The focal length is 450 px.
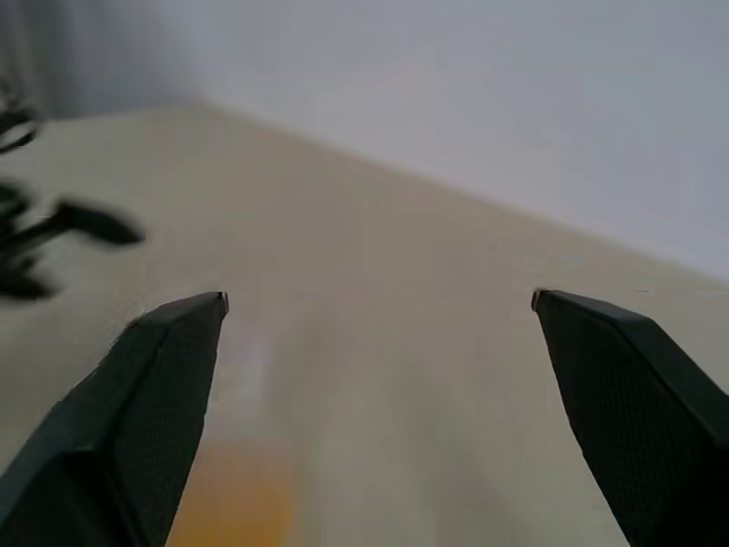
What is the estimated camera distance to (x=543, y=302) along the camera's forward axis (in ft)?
0.33

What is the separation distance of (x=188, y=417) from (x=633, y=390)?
7.1 cm

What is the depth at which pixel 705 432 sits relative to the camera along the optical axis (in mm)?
57

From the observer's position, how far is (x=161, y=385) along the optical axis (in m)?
0.07

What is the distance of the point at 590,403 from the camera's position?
0.08 metres

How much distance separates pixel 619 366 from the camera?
0.07 metres

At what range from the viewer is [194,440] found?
0.267 ft

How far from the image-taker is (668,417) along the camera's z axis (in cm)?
6.1

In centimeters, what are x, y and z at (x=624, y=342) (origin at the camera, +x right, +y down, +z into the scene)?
(4.2, 1.1, 7.0)

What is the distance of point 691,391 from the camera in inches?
2.39

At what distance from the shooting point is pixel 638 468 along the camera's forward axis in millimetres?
67

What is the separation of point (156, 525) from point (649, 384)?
7.5cm

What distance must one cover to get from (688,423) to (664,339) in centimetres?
1.6

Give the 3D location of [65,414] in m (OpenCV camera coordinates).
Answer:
(-0.039, 0.019, 0.060)

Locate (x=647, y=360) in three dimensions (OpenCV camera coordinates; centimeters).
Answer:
(4.2, 1.3, 6.6)
